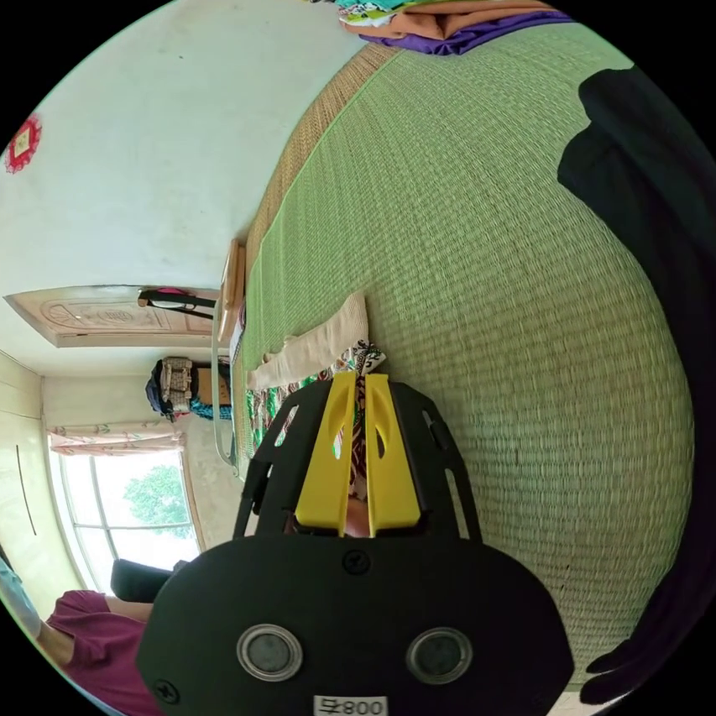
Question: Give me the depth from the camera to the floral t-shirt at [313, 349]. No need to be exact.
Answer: The camera sees the floral t-shirt at [313, 349] at a depth of 31 cm.

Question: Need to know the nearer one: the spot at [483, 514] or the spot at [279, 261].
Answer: The spot at [483, 514] and the spot at [279, 261] differ in depth, and the closer of them is the spot at [483, 514].

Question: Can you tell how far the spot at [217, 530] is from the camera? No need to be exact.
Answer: The spot at [217, 530] is at a depth of 236 cm.

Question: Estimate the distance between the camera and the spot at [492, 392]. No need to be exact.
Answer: The estimated depth of the spot at [492, 392] from the camera is 14 cm.

